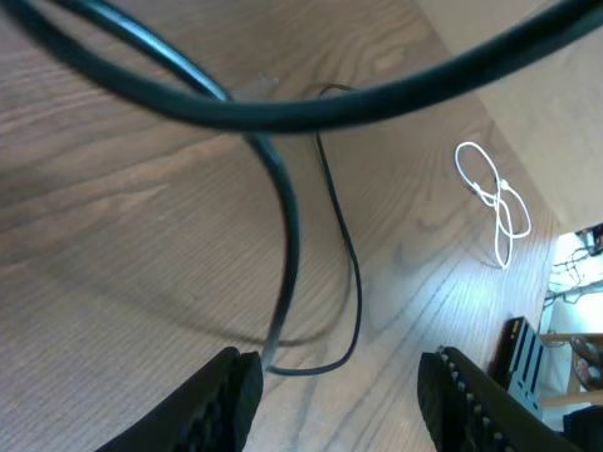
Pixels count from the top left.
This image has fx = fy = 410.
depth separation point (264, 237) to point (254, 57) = 7.2 cm.
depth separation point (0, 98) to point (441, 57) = 43.9 cm.
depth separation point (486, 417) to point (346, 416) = 28.0 cm.
